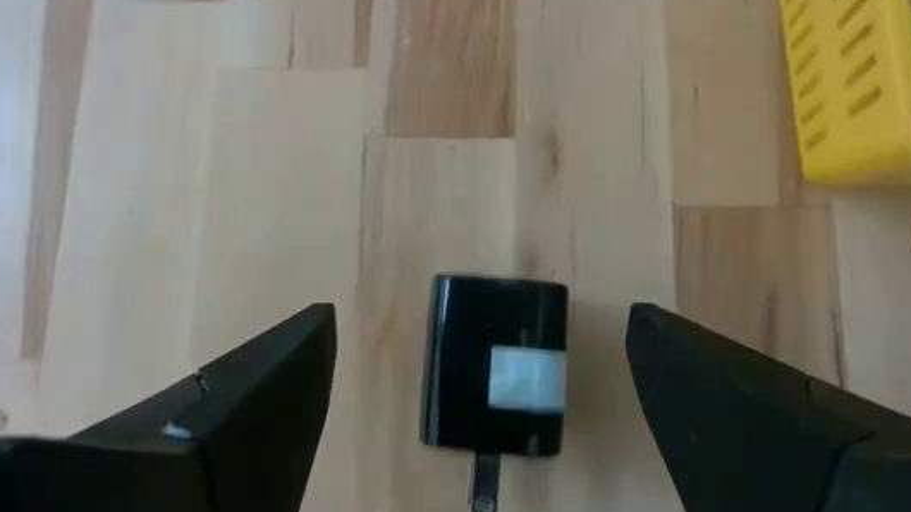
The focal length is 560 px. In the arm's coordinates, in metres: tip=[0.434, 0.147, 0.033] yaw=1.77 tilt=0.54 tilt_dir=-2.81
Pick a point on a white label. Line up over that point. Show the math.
White label: at (495, 365)
Going straight down, the gripper lands at: (495, 335)
Gap right in the picture: about 0.000 m
Gap up in the picture: about -0.007 m
Picture right, in the arm's axes = (cos(yaw), sin(yaw)) = (cos(1.77), sin(1.77)) = (-0.198, 0.980)
Picture up, in the arm's axes = (-sin(yaw), cos(yaw)) = (-0.980, -0.198)
Move = gap right * picture right + gap up * picture up = 0.000 * (-0.198, 0.980) + (-0.007) * (-0.980, -0.198) = (0.007, 0.001) m
New position = tip + move = (0.434, 0.147) + (0.007, 0.001) = (0.441, 0.148) m
Length of the move = sqrt(0.007^2 + 0.001^2) = 0.007 m
Lined up before the move (within 0.02 m)? 0.007 < 0.02, so yes
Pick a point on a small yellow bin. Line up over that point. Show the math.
Small yellow bin: at (870, 62)
Going straight down, the gripper lands at: (495, 335)
Gap right in the picture: about 0.078 m
Gap up in the picture: about 0.054 m
Picture right, in the arm's axes = (cos(yaw), sin(yaw)) = (cos(1.77), sin(1.77)) = (-0.198, 0.980)
Picture up, in the arm's axes = (-sin(yaw), cos(yaw)) = (-0.980, -0.198)
Move = gap right * picture right + gap up * picture up = 0.078 * (-0.198, 0.980) + 0.054 * (-0.980, -0.198) = (-0.068, 0.066) m
New position = tip + move = (0.434, 0.147) + (-0.068, 0.066) = (0.366, 0.213) m
Length of the move = sqrt((-0.068)^2 + 0.066^2) = 0.095 m
Lined up before the move (within 0.02 m)? 0.095 >= 0.02, so no
